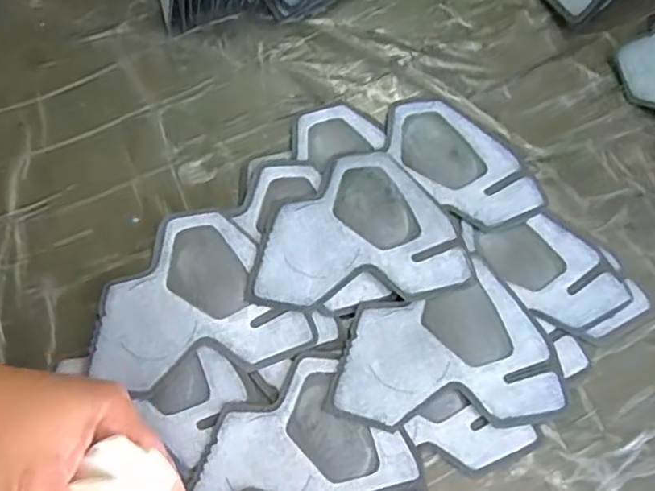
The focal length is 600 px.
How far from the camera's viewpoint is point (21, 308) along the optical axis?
1.099ft

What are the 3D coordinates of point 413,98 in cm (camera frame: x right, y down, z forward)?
(5.7, -9.7, 39.9)

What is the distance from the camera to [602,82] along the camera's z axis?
1.368 ft

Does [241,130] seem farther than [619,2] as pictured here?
No

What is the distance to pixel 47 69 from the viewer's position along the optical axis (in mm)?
386

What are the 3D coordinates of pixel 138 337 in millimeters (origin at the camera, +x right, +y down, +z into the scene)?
(-107, 52, 331)

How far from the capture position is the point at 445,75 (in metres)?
0.410

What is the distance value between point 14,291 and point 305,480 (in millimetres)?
198

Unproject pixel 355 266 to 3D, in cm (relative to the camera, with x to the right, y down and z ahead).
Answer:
(1.6, 1.3, 35.1)

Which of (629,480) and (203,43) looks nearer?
(629,480)

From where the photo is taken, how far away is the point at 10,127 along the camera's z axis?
0.373m

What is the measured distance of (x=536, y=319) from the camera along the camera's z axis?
0.354 m

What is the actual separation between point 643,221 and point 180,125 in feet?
0.978

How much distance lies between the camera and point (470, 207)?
37.4 centimetres

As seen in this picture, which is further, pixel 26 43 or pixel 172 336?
pixel 26 43

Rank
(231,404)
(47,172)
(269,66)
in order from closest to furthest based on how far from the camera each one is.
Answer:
(231,404) < (47,172) < (269,66)

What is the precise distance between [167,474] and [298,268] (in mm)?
135

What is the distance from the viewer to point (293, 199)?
1.196 feet

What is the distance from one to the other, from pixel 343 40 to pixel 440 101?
3.12 inches

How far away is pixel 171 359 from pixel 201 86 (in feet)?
0.605

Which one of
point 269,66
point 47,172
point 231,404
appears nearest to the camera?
point 231,404

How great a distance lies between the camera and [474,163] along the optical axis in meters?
0.385

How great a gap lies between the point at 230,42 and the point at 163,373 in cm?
22.8
